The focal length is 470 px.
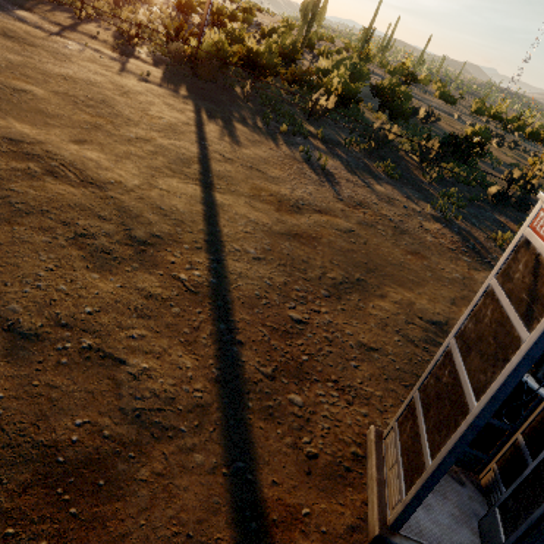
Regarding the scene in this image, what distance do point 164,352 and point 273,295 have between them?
202 cm

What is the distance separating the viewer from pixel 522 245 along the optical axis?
11.2ft

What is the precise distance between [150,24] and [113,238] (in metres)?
23.7

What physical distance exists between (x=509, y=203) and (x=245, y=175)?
11.2 meters

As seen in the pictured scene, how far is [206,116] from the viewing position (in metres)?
12.9

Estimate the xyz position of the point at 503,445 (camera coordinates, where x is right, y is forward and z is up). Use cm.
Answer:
(206, 430, -154)

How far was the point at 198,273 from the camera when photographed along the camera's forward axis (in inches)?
235

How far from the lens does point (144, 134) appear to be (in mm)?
9739

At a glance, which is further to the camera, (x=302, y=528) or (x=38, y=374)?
(x=38, y=374)

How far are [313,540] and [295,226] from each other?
18.9ft

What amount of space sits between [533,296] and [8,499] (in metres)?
3.57

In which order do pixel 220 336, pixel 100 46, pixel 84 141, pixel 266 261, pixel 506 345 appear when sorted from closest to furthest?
pixel 506 345 < pixel 220 336 < pixel 266 261 < pixel 84 141 < pixel 100 46

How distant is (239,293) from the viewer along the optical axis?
5939 mm

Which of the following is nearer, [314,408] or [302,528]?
[302,528]

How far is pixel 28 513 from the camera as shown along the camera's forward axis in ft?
9.62

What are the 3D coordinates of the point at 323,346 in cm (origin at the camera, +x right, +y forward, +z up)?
(61, 566, -89)

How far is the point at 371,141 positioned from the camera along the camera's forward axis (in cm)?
1676

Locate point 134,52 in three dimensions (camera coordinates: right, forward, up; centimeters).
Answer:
(-508, 1692, 808)

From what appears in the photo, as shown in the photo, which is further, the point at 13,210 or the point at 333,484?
the point at 13,210

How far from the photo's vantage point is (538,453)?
387cm

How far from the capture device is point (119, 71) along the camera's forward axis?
13652 millimetres

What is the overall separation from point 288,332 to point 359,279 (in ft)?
8.06

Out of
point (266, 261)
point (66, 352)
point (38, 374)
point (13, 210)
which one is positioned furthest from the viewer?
point (266, 261)
